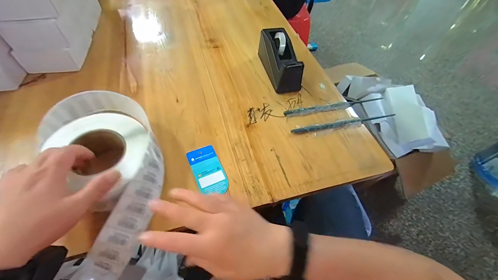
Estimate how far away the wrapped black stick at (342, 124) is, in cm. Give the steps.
Opposite edges: (291, 132), (395, 115)
Actual size ~ 21.0 cm
Apparent size = sqrt((395 - 291)**2 + (132 - 115)**2) = 105 px
Focal length ~ 220 px
Distance = focal length * actual size / apparent size = 220 * 21.0 / 105 = 44.0 cm
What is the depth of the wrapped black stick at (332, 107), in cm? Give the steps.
Opposite edges: (283, 114), (382, 99)
Actual size ~ 21.0 cm
Apparent size = sqrt((382 - 283)**2 + (114 - 99)**2) = 100 px
Distance = focal length * actual size / apparent size = 220 * 21.0 / 100 = 46.2 cm
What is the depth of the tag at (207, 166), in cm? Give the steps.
Opposite edges: (202, 147), (220, 194)
Actual size ~ 8.3 cm
Apparent size = sqrt((220 - 202)**2 + (194 - 147)**2) = 50 px
Distance = focal length * actual size / apparent size = 220 * 8.3 / 50 = 36.5 cm
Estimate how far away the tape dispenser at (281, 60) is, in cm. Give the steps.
Opposite edges: (266, 28), (296, 91)
Actual size ~ 15.7 cm
Apparent size = sqrt((296 - 266)**2 + (91 - 28)**2) = 70 px
Distance = focal length * actual size / apparent size = 220 * 15.7 / 70 = 49.3 cm
